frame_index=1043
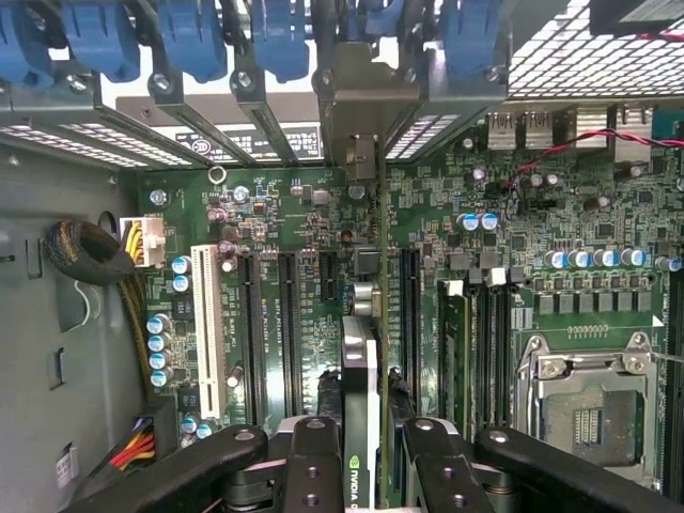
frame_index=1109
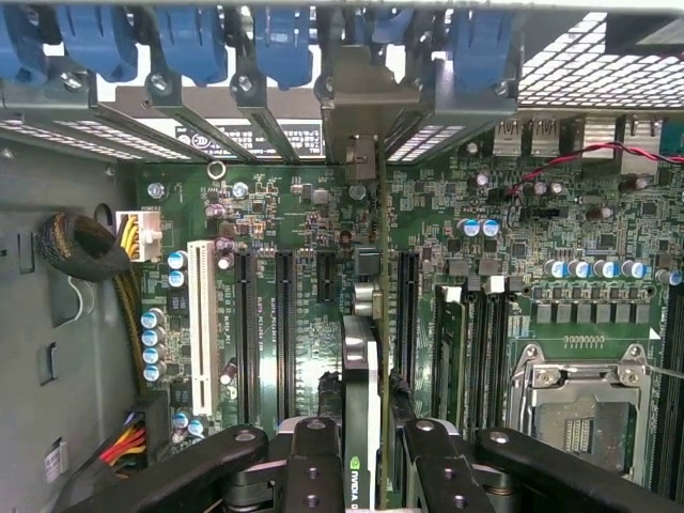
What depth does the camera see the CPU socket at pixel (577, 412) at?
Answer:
Depth: 22.3 centimetres.
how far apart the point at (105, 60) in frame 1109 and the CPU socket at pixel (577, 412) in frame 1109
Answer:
Approximately 25.4 centimetres.
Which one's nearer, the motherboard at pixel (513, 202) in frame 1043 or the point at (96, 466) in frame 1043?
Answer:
The point at (96, 466) in frame 1043.
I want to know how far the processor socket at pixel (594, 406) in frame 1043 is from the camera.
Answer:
The processor socket at pixel (594, 406) in frame 1043 sits about 22.3 centimetres away.
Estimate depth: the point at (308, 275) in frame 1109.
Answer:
21.5 centimetres.
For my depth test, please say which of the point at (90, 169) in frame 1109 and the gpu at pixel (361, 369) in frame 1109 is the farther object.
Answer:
The point at (90, 169) in frame 1109 is the farther one.
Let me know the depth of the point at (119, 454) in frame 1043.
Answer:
It's 17.8 centimetres away.
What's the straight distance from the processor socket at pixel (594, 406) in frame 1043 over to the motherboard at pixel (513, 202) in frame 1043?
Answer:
Best guess: 11.8 centimetres.
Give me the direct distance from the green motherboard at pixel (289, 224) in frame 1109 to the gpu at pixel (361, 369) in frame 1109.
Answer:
Estimated: 10.4 centimetres.
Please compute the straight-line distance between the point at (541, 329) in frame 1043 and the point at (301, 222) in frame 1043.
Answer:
It's about 13.7 centimetres.
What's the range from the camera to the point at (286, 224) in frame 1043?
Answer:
The camera is 21.4 centimetres from the point at (286, 224) in frame 1043.
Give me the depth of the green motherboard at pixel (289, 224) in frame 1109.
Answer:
I'd estimate 21.2 centimetres.
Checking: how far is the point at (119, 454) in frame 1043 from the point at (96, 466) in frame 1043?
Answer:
That's roughly 1.2 centimetres.
